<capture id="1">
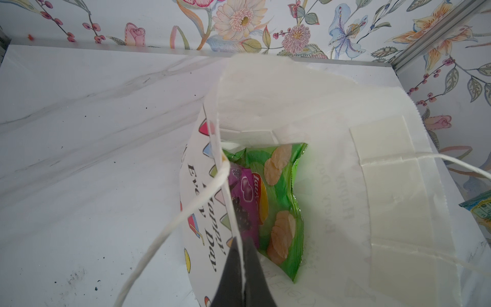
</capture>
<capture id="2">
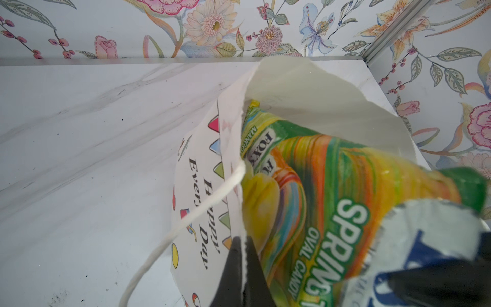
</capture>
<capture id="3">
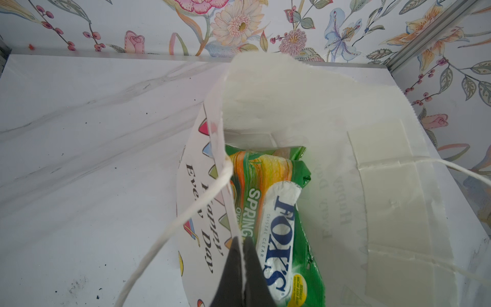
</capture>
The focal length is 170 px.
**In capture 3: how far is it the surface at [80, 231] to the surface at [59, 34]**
about 41.8 centimetres

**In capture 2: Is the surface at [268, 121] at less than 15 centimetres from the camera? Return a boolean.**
true

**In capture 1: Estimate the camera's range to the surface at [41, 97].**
about 34.4 centimetres

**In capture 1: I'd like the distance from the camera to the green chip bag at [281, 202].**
about 22.6 centimetres

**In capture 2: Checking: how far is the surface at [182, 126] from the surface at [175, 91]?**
about 9.6 centimetres

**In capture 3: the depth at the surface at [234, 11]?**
about 43.3 centimetres

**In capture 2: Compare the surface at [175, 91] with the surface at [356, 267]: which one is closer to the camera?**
the surface at [356, 267]

